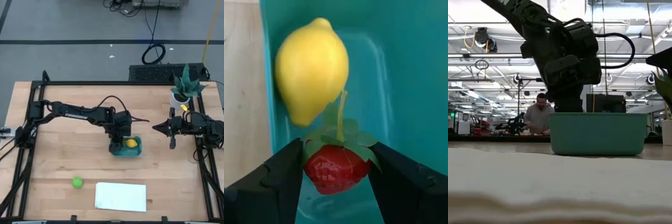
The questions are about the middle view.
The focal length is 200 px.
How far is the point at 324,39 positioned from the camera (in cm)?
10.5

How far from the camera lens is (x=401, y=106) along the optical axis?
153 millimetres

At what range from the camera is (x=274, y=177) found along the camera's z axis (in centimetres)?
6.3

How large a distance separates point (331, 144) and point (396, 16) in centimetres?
10.2

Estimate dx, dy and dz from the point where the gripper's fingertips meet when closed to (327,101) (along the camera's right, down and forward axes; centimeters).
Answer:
(-0.5, -2.6, 0.2)

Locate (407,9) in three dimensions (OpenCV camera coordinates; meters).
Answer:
(0.045, -0.065, 0.132)

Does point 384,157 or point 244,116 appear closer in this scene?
point 384,157

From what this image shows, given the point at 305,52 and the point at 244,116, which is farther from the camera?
the point at 244,116

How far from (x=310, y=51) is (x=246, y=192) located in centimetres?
7.9

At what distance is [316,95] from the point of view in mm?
108

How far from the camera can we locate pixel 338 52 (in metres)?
0.108

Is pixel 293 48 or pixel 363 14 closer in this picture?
pixel 293 48

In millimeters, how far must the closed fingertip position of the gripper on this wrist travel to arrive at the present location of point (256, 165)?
54

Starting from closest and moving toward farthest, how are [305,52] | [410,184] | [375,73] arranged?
1. [410,184]
2. [305,52]
3. [375,73]

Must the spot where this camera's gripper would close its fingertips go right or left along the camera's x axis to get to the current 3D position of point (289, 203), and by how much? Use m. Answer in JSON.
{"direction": "left", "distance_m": 0.017}

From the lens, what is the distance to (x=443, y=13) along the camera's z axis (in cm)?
11.9

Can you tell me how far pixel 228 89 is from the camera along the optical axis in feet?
0.401

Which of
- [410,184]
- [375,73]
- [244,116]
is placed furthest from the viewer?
[375,73]

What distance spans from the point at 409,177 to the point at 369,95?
0.091m

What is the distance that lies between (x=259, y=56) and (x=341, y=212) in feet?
0.392

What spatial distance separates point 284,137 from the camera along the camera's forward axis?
0.128 metres

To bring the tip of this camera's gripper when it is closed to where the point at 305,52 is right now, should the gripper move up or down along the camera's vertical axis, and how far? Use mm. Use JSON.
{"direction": "up", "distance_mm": 50}

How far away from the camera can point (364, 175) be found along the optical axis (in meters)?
0.086

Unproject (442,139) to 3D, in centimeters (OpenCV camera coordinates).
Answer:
(6.5, 1.7, 13.0)

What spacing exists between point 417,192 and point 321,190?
0.125 feet

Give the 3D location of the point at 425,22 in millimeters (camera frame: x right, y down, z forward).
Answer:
(54, -54, 128)

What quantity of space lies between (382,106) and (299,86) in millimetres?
76
